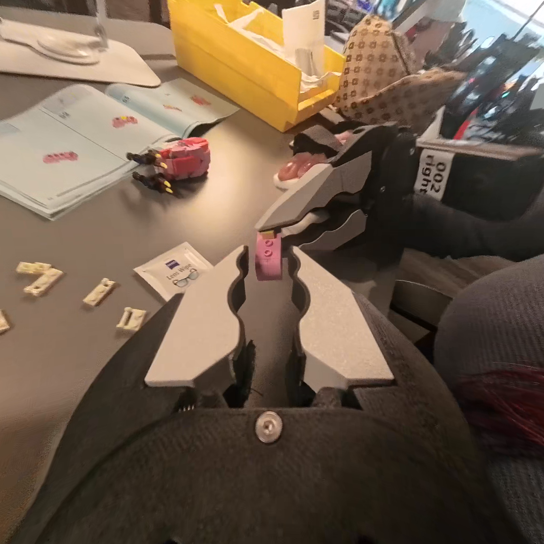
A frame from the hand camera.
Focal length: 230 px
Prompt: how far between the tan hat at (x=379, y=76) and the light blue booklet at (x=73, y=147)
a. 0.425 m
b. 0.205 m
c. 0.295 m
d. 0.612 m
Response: d. 0.612 m

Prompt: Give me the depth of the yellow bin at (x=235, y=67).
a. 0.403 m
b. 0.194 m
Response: a. 0.403 m

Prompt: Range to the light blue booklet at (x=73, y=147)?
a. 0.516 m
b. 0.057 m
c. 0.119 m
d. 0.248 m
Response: d. 0.248 m

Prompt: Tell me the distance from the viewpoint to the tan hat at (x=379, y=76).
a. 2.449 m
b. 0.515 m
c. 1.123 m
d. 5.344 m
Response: b. 0.515 m

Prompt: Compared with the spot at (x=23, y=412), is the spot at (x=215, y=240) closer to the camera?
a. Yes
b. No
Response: b. No

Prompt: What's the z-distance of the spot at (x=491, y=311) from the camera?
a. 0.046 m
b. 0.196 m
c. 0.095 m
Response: b. 0.196 m

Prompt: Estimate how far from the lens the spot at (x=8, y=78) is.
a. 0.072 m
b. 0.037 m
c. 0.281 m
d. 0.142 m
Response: c. 0.281 m

